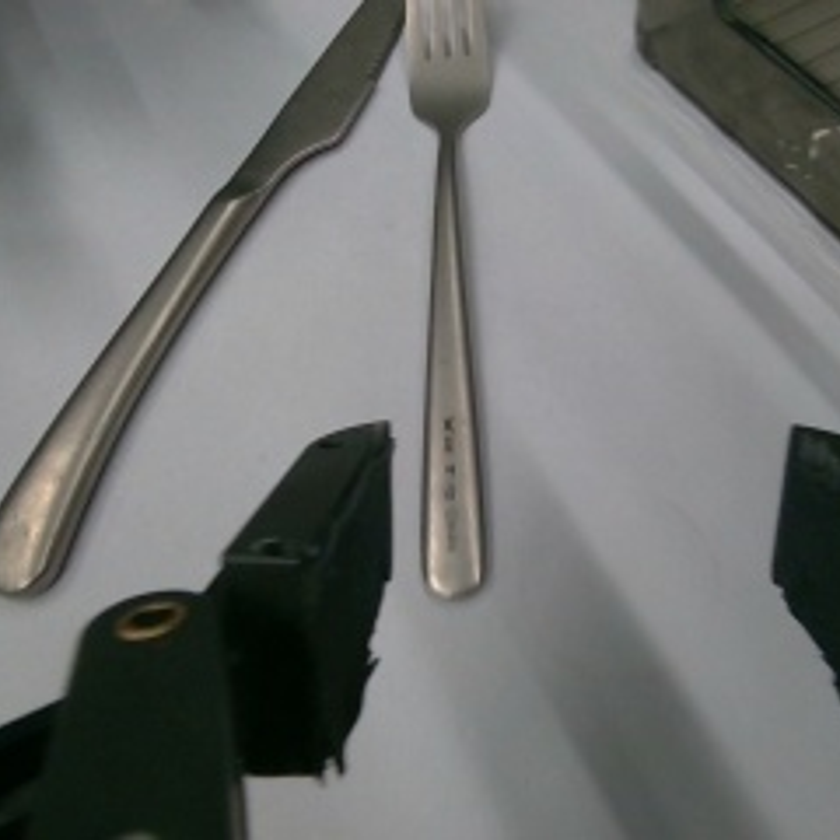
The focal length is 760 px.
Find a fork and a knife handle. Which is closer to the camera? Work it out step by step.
Fork: pixel (446, 43), depth ≈ 22.7 cm
Knife handle: pixel (40, 516), depth ≈ 16.4 cm
Comparison: 16.4 < 22.7
Closer to the camera: knife handle
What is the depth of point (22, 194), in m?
0.216
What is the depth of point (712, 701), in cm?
13.9
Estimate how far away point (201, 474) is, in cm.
17.0
